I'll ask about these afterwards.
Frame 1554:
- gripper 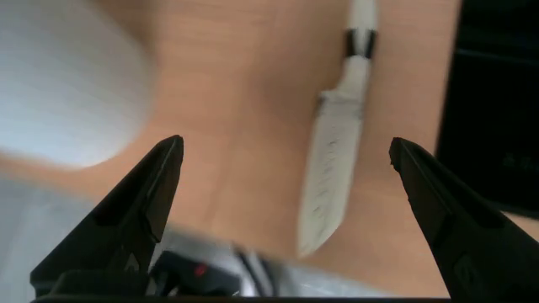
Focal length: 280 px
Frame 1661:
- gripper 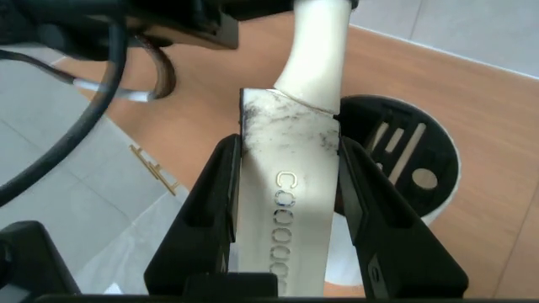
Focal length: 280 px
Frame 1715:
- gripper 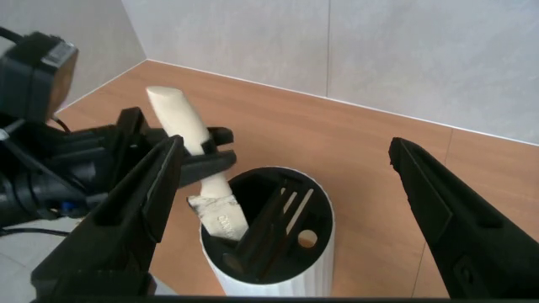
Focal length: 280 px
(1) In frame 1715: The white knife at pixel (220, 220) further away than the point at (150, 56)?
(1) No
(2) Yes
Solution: (1)
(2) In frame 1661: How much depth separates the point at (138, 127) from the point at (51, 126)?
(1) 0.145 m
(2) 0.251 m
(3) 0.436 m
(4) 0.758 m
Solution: (2)
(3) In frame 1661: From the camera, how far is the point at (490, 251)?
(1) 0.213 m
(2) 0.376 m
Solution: (2)
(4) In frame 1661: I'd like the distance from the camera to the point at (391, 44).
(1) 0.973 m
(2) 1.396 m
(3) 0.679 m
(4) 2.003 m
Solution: (3)
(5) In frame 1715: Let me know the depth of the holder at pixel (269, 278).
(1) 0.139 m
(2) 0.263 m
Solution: (2)
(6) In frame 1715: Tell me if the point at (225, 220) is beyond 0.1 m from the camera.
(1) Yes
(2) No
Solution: (1)
